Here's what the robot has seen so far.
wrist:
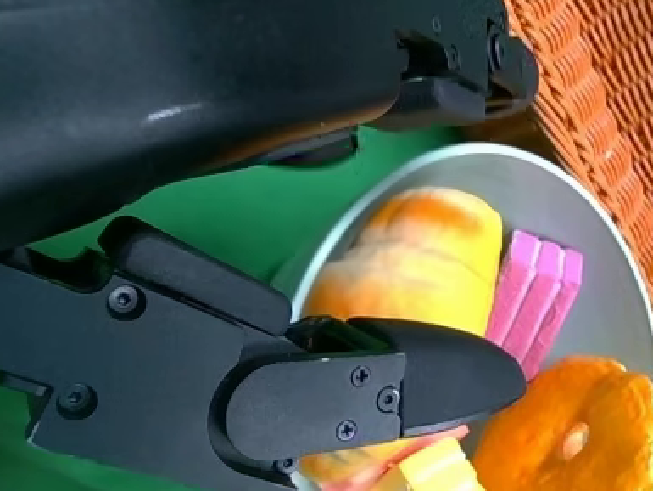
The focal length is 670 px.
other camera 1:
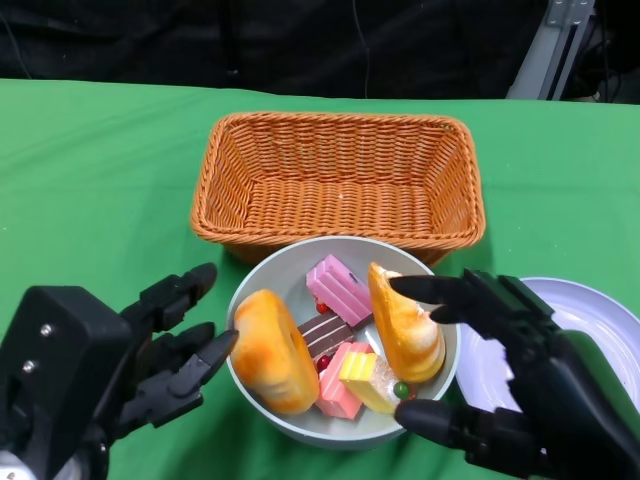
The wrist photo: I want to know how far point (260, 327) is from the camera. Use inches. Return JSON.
{"answer_in": 4.7}
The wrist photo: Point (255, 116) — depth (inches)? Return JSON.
{"answer_in": 3.3}
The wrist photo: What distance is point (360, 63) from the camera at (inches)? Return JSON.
{"answer_in": 3.9}
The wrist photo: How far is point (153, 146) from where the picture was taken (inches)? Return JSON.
{"answer_in": 3.0}
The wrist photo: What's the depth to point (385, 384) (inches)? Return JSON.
{"answer_in": 4.9}
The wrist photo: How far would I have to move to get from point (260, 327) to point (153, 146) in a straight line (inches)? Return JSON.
{"answer_in": 1.9}
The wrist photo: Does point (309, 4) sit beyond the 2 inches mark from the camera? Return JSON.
{"answer": true}
